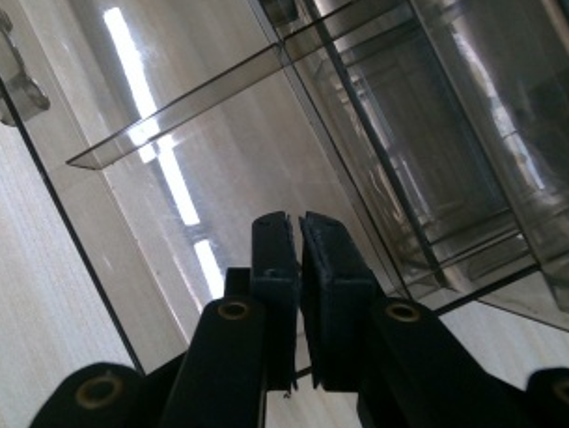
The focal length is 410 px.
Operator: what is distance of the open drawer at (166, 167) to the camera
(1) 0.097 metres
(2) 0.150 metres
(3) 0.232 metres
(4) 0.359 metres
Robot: 2
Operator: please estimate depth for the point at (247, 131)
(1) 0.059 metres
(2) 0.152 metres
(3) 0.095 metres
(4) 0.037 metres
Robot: 2
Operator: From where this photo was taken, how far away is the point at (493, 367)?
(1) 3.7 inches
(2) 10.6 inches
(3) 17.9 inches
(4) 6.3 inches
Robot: 4
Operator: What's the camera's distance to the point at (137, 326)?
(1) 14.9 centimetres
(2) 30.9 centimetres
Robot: 1
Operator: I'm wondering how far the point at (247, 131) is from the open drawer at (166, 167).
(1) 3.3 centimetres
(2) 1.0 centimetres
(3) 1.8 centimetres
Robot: 1
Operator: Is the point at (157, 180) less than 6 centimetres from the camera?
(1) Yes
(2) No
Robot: 2
